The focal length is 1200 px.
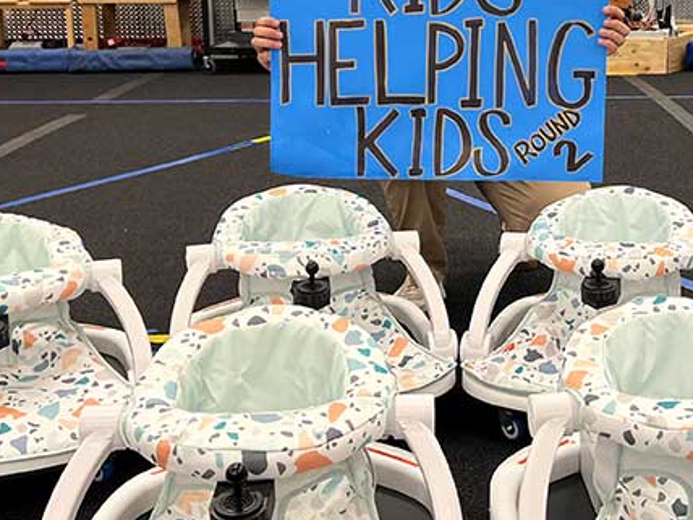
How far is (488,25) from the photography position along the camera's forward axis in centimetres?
286

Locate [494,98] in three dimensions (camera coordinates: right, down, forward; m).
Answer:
(0.36, -0.39, 2.88)

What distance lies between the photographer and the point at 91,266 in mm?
2526

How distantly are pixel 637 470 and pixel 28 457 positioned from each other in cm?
111

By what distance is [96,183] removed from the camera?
5.00 metres

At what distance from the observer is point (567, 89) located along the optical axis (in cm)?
288

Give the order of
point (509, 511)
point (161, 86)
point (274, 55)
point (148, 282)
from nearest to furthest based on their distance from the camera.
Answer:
point (509, 511), point (274, 55), point (148, 282), point (161, 86)

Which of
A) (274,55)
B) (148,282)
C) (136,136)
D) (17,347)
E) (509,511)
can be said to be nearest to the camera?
(509,511)

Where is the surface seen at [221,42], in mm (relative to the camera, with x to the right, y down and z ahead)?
(-889, -1553, 8715)

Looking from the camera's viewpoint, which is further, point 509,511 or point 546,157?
point 546,157

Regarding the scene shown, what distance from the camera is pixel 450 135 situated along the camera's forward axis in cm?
291

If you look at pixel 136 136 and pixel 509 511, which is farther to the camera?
pixel 136 136

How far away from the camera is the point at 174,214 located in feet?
14.5

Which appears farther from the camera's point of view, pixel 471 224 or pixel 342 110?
pixel 471 224

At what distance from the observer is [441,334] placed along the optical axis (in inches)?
104

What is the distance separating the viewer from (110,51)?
8814 mm

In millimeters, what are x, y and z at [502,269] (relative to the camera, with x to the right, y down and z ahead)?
(351, 22, 2683)

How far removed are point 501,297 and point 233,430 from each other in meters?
1.89

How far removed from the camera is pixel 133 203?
15.1ft

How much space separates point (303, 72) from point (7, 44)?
720 centimetres

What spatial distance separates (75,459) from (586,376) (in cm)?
73

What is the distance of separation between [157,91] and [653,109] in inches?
123

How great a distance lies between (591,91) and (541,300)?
1.81ft
